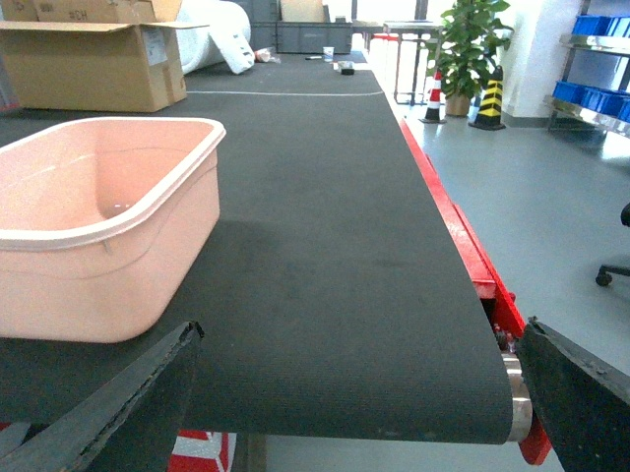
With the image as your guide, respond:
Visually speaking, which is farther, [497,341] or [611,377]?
[497,341]

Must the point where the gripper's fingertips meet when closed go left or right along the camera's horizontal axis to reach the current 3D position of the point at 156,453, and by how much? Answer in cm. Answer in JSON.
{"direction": "left", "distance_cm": 4.4}

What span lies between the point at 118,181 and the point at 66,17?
0.91 meters

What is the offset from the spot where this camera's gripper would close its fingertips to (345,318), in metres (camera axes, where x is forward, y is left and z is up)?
(0.327, -0.016, -0.057)

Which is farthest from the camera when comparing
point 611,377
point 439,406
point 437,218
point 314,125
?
point 314,125

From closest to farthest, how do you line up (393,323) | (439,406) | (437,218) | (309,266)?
(439,406) < (393,323) < (309,266) < (437,218)

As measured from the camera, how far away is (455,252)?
54.3cm

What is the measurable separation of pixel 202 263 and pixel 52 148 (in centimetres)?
25.0

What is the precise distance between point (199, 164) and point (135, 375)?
412mm

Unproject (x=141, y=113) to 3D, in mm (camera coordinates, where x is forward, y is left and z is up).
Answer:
(1236, 568, 412)

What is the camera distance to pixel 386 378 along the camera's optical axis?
0.37 meters

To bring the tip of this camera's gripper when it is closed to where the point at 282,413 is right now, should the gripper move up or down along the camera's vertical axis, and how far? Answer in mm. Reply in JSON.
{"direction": "down", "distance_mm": 131}

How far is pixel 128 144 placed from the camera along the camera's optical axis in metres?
0.57

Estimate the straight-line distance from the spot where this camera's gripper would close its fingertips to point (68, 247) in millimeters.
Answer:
270

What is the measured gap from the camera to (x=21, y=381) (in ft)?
1.20

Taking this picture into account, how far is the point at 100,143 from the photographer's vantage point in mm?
570

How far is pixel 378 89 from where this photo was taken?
161.6 cm

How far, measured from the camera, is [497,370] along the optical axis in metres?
0.37

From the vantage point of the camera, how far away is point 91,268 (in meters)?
0.32

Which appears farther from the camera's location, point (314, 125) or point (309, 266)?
point (314, 125)

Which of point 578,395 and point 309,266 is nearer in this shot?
point 578,395

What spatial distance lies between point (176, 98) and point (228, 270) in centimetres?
111.3

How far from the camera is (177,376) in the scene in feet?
0.30

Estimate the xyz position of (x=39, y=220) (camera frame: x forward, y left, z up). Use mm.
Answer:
(494, 355, 30)

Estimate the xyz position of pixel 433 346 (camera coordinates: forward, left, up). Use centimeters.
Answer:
(39.4, -11.1, -10.2)

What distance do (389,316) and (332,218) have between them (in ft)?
0.78

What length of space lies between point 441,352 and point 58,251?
346 millimetres
